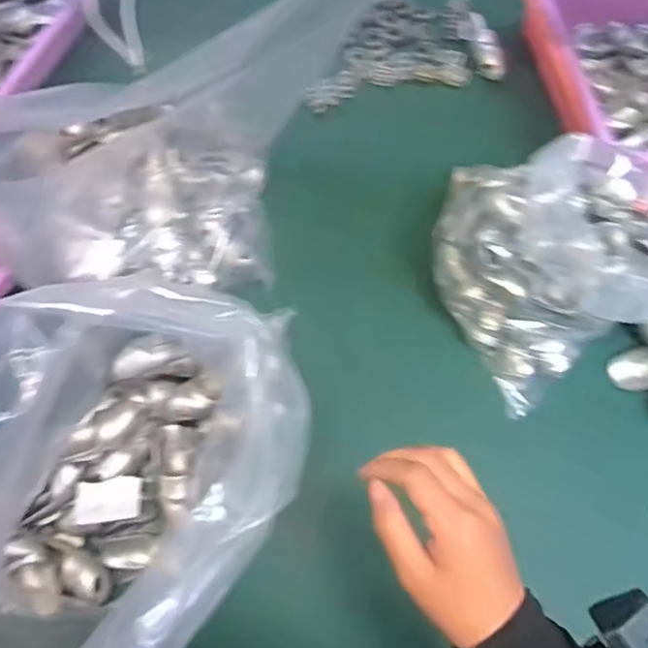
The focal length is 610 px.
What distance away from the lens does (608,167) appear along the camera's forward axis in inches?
21.91

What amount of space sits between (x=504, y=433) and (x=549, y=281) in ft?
1.142

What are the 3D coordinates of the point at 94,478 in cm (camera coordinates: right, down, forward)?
(-20.9, 13.7, 56.8)

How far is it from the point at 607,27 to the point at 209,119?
502 mm

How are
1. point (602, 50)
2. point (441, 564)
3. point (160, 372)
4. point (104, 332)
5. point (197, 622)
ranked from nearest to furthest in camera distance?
point (441, 564) < point (197, 622) < point (104, 332) < point (160, 372) < point (602, 50)

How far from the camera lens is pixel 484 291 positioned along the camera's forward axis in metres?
0.586

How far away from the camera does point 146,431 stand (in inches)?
22.96

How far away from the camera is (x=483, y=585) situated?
0.328 m

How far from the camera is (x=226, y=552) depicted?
0.406m

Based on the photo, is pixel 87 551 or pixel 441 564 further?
pixel 87 551

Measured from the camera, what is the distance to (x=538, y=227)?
542mm

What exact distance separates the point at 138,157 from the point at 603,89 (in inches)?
20.91

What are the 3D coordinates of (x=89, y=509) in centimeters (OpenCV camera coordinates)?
(-20.5, 15.8, 54.7)

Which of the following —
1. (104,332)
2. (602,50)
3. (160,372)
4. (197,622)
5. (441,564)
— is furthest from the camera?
(602,50)

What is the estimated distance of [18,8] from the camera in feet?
2.376

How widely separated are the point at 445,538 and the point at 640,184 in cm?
45.8

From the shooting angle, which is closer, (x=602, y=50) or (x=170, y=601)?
(x=170, y=601)

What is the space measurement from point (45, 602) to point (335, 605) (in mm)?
396

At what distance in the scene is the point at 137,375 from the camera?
582 mm

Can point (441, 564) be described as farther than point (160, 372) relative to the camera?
No

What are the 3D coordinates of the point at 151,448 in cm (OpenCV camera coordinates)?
(-16.1, 11.3, 58.1)

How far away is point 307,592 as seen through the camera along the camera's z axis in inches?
33.12

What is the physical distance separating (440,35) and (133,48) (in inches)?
16.52
